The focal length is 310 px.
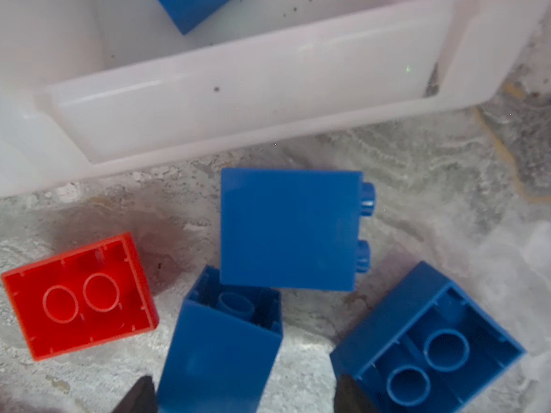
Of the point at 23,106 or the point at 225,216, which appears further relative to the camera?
the point at 225,216

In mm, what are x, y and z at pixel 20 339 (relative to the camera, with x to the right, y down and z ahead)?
(-113, 55, 125)

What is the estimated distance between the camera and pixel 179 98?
0.07m

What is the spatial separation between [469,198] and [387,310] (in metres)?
0.05

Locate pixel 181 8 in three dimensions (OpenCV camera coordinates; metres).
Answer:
(-0.028, -0.054, 0.091)

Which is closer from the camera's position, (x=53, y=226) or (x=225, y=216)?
(x=225, y=216)

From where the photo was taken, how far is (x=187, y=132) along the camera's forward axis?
0.08 metres

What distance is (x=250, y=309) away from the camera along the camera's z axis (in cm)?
10.2

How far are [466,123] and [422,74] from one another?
0.05m

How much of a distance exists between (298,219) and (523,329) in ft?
0.33

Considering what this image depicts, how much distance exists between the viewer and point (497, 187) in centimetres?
11.8

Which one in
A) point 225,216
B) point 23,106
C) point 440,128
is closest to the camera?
point 23,106

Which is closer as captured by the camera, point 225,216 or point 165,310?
point 225,216

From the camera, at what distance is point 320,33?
69 millimetres

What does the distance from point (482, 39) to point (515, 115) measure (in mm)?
57

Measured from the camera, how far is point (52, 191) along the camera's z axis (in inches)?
4.59

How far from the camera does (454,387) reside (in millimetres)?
105

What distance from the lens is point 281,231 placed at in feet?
0.29

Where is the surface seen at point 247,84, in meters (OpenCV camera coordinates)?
(-0.007, -0.026, 0.073)

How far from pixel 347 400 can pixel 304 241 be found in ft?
0.13

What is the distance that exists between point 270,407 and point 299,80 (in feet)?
0.39

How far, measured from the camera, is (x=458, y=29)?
70 mm

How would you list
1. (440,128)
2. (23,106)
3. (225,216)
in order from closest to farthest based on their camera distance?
1. (23,106)
2. (225,216)
3. (440,128)
